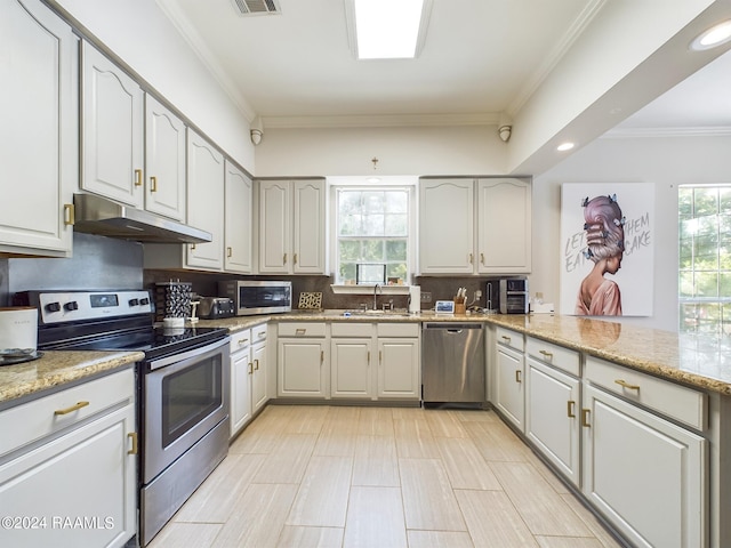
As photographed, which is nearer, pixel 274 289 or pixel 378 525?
pixel 378 525

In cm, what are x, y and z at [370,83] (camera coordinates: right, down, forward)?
(4, -160, 284)

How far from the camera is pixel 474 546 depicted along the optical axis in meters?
1.47

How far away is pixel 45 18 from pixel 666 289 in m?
5.02

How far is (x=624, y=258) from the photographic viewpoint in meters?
3.47

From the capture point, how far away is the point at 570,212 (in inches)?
139

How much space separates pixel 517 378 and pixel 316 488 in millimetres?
1584

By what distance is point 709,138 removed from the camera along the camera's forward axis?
138 inches

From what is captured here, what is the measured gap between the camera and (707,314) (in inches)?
137

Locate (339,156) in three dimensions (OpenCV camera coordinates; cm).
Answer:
(-26, -120, 345)

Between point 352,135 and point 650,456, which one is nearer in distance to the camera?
point 650,456

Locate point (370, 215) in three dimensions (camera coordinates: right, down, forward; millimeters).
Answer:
(60, -684, 3914)

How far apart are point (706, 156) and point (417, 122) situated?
3.05 meters

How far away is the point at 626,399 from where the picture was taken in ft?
4.59

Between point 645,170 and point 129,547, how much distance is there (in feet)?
16.4

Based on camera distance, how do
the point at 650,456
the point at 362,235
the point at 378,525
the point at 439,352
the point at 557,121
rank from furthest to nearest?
the point at 362,235
the point at 439,352
the point at 557,121
the point at 378,525
the point at 650,456

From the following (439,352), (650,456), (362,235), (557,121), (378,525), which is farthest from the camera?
(362,235)

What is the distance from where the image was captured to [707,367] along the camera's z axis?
117cm

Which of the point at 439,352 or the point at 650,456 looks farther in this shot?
the point at 439,352

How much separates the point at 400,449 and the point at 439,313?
1.44 m

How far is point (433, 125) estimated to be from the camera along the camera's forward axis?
3393 mm

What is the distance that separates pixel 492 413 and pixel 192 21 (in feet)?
12.2

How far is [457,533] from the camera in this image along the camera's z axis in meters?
1.54
